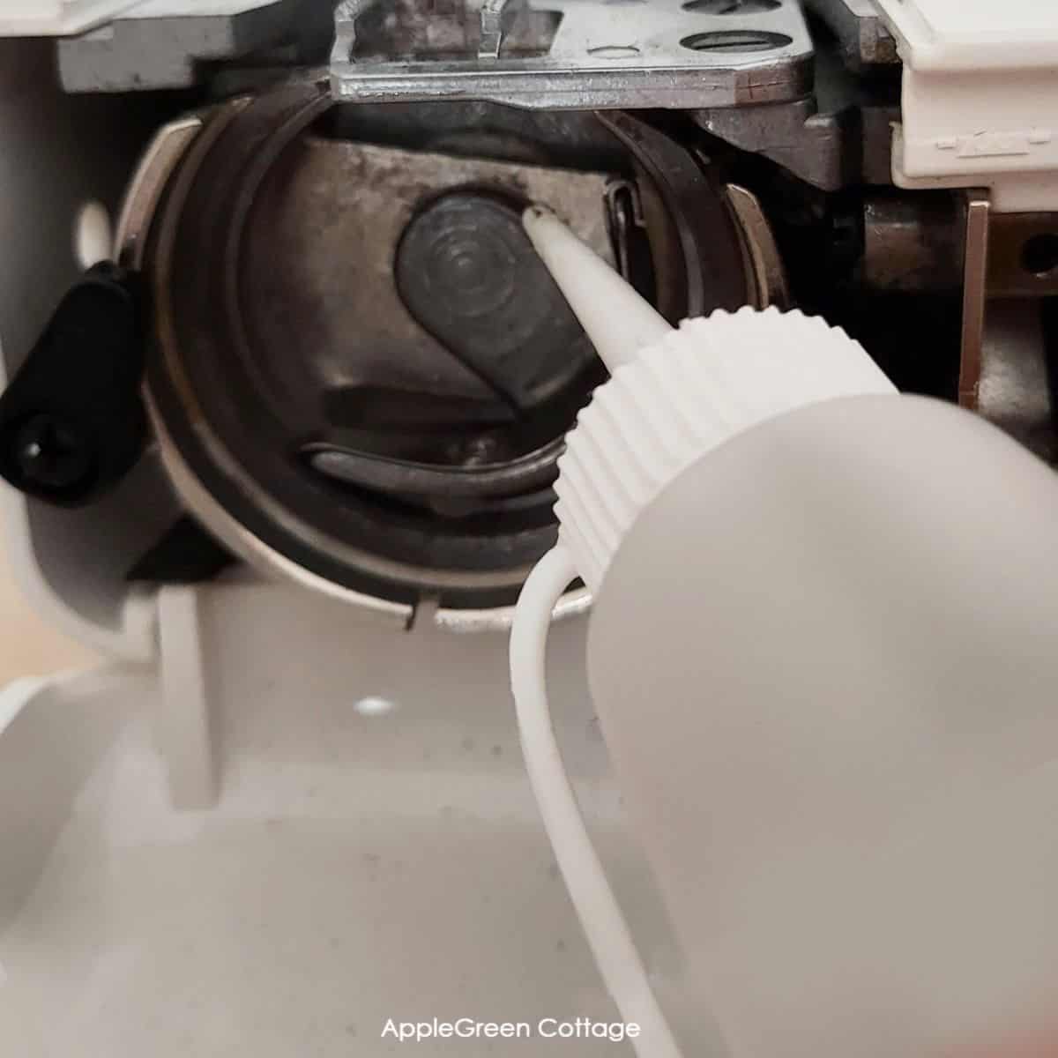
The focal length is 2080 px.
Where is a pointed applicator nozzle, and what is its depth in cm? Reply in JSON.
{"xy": [593, 292], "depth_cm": 17.4}
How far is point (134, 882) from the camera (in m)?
0.225
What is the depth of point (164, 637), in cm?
22.7
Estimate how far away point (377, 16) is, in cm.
19.6
